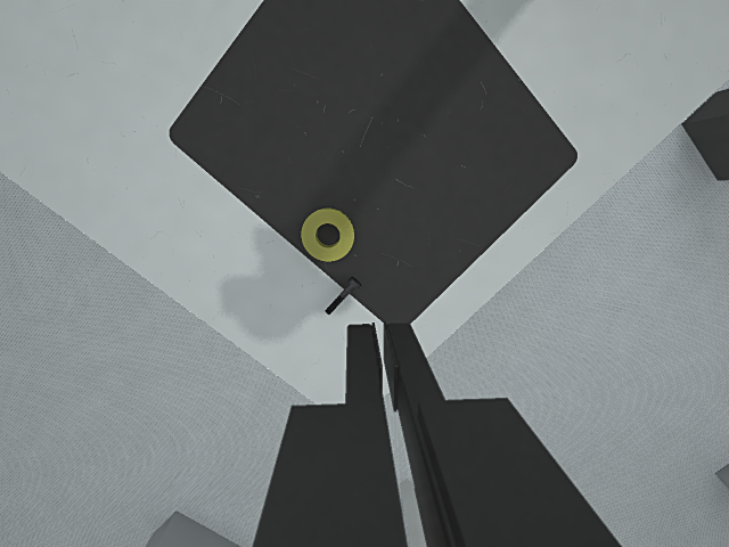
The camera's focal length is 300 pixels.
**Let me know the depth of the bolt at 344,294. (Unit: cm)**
41.9 centimetres

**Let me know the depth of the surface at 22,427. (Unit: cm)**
117.9 centimetres

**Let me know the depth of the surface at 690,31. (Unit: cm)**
36.9 centimetres

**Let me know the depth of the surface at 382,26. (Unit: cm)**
35.0 centimetres

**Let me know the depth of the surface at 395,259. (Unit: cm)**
42.4 centimetres

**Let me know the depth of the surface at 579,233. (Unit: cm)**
109.5 centimetres

